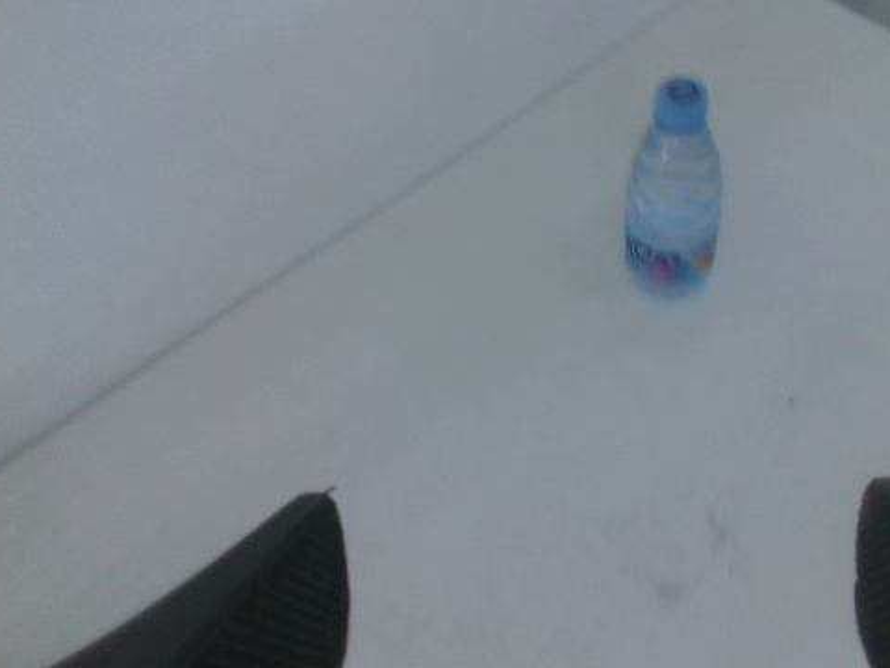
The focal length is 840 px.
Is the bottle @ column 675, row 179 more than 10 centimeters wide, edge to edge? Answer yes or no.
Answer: no
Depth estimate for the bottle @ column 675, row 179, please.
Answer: 52.0 centimeters, roughly.
